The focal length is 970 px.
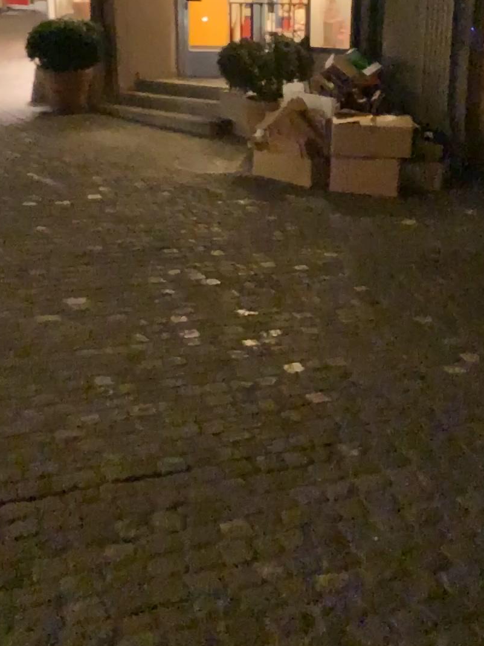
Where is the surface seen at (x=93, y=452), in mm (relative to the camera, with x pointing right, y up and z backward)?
(-457, -395, -3039)

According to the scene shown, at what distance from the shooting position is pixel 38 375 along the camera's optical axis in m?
3.59

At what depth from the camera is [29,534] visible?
2590 millimetres

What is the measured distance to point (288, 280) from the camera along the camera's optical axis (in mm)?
4843

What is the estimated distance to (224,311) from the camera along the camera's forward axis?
14.2ft

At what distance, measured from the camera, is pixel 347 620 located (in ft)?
7.47

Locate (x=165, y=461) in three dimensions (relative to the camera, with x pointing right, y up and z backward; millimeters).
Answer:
(-231, -418, -3002)

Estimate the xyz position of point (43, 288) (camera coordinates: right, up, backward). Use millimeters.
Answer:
(-931, 160, -4556)

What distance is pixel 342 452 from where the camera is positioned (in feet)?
10.1

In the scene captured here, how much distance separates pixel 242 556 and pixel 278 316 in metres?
1.90

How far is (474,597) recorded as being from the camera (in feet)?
7.74

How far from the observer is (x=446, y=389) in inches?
142

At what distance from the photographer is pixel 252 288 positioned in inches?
184
